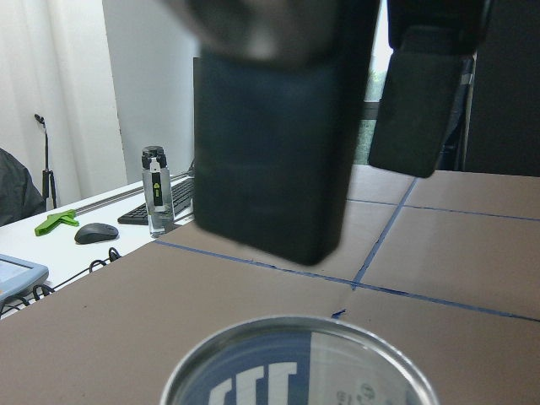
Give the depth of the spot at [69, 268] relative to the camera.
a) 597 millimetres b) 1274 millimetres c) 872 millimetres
c)
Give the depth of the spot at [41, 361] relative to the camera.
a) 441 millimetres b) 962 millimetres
a)
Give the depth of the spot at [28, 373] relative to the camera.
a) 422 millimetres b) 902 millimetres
a)
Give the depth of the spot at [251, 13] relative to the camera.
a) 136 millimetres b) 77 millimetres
b)
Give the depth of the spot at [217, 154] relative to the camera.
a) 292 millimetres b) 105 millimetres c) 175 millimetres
b)
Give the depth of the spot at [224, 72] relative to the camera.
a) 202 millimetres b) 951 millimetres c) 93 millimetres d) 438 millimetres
c)
